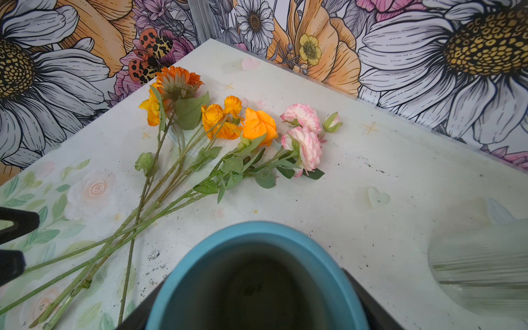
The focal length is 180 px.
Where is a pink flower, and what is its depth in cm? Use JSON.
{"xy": [299, 111], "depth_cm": 31.9}
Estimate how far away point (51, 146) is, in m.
0.452
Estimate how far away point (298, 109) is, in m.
0.321
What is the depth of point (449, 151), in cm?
32.0
